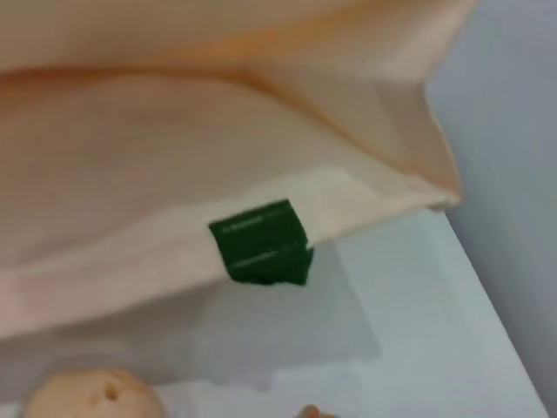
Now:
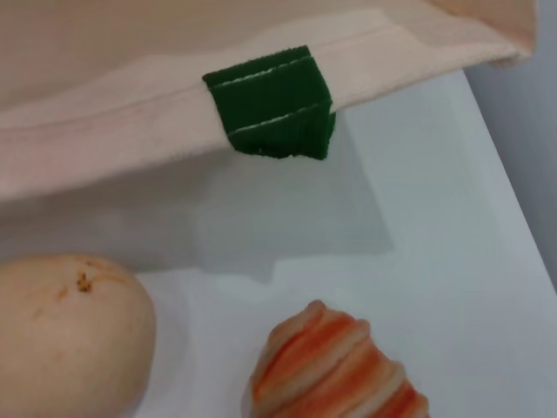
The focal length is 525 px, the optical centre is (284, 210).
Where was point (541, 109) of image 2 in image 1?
[510, 233]
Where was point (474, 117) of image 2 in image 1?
[453, 242]
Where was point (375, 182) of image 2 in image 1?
[367, 303]
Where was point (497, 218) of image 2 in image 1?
[481, 332]
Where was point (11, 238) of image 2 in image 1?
[53, 367]
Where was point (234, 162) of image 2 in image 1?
[242, 291]
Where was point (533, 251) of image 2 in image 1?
[519, 362]
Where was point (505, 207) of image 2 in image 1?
[488, 322]
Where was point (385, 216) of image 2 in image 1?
[378, 334]
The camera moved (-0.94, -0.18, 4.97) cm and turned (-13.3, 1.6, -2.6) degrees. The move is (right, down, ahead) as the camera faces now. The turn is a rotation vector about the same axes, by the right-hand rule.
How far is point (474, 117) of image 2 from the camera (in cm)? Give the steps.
In image 1: (453, 242)
Lens distortion: small
With the camera's turn undone = (453, 242) rotated by (13.3, -1.6, 2.6) degrees = (440, 127)
Shift in x = 440 - 474 = -34 px
Pixels from centre = 440 - 284 = 156 px
Depth = (focal length * move right - pixels from centre * move ahead) / shift = (525 * (-0.94) - 156 * 4.97) / (-34) = (-493.5 - 775.32) / (-34) = -1268.82 / (-34) = 37.3 cm
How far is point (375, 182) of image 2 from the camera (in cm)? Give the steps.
In image 1: (367, 303)
Lens distortion: small
With the camera's turn undone = (367, 303) rotated by (13.3, -1.6, 2.6) degrees = (349, 183)
Shift in x = 349 - 375 = -26 px
Pixels from centre = 349 - 284 = 65 px
Depth = (focal length * move right - pixels from centre * move ahead) / shift = (525 * (-0.94) - 65 * 4.97) / (-26) = (-493.5 - 323.05) / (-26) = -816.55 / (-26) = 31.4 cm
